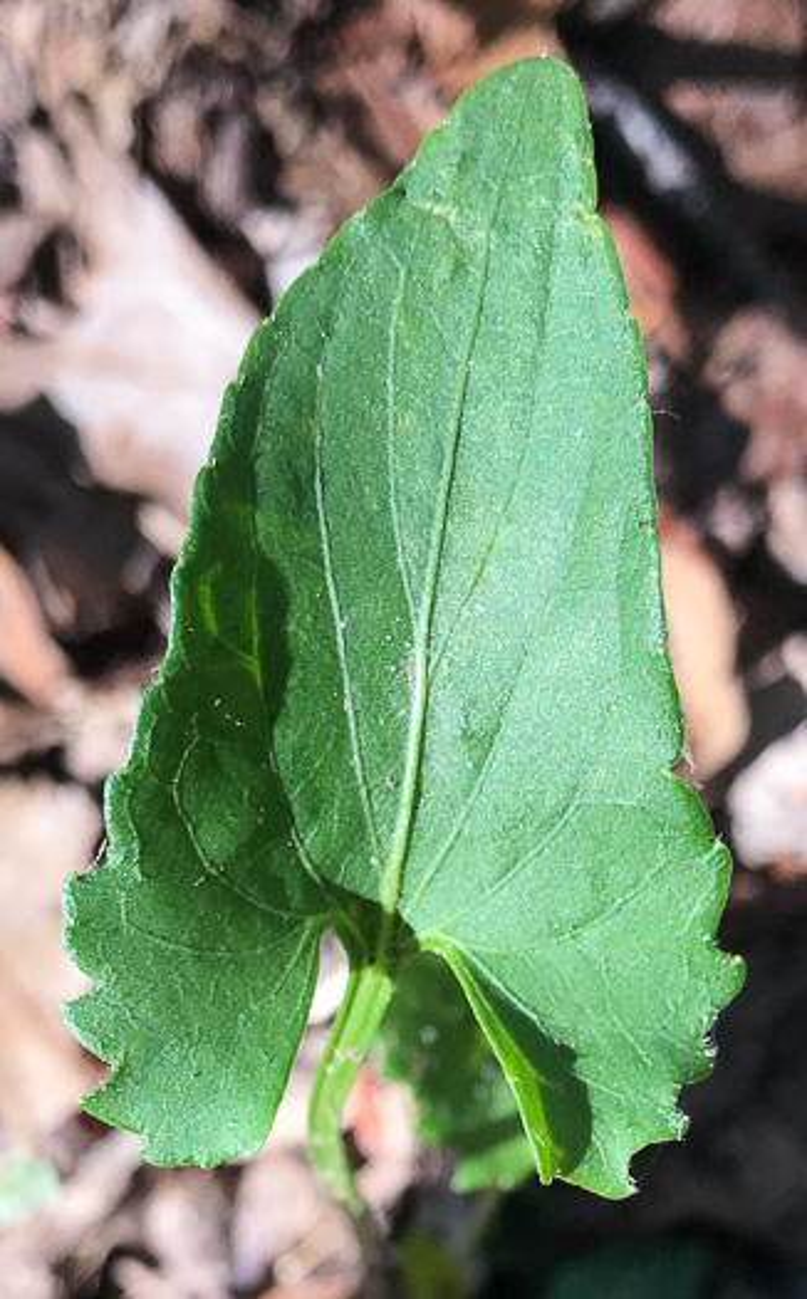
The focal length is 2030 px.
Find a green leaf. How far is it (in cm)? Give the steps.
Location: (424, 684)
Opposite edges: (246, 1149), (503, 70)
Size in pixels = sqrt((503 - 246)^2 + (1149 - 70)^2) = 1109 px
Real size: about 5.8 cm
Depth = focal length * real size / size in pixels = 2030 * 5.8 / 1109 = 10.6 cm
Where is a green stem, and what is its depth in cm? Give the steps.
Location: (342, 1080)
Opposite edges: (360, 1238), (362, 966)
Size in pixels = sqrt((362 - 360)^2 + (1238 - 966)^2) = 272 px
Real size: about 1.6 cm
Depth = focal length * real size / size in pixels = 2030 * 1.6 / 272 = 11.9 cm
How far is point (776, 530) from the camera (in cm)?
16.7
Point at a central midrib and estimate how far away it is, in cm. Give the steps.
Location: (422, 634)
Opposite edges: (377, 961), (511, 152)
Size in pixels = sqrt((511 - 377)^2 + (961 - 152)^2) = 820 px
Real size: about 4.5 cm
Depth = focal length * real size / size in pixels = 2030 * 4.5 / 820 = 11.1 cm
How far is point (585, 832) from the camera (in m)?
0.108
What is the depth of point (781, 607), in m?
0.167
